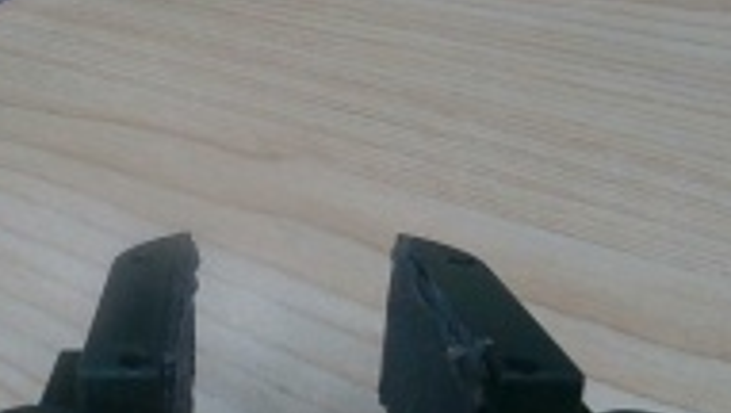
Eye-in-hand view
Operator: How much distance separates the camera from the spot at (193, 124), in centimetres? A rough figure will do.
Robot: 19 centimetres
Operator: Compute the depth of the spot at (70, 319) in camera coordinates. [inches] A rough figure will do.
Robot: 6 inches
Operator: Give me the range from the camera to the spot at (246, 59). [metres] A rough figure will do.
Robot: 0.21 metres
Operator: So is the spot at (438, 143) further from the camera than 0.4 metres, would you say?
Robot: no
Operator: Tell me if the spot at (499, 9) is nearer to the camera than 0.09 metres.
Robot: no
